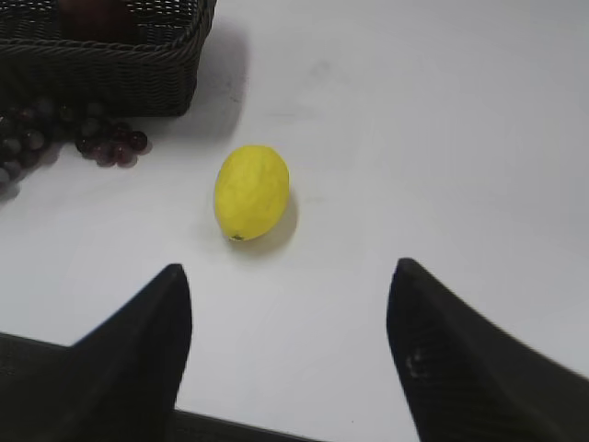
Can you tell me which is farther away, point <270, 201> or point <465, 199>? point <465, 199>
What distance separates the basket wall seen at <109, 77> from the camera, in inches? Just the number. 15.1
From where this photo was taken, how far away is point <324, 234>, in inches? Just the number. 15.2
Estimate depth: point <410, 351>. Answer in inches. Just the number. 4.2
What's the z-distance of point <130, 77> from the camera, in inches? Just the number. 15.2
